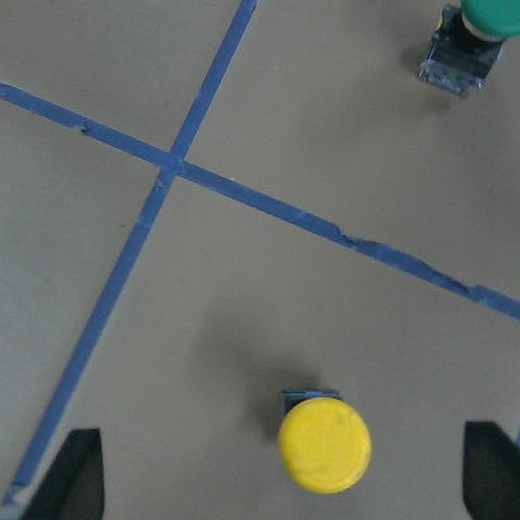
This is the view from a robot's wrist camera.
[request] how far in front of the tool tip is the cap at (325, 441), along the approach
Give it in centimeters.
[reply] 8.7
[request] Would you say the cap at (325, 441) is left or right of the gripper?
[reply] right
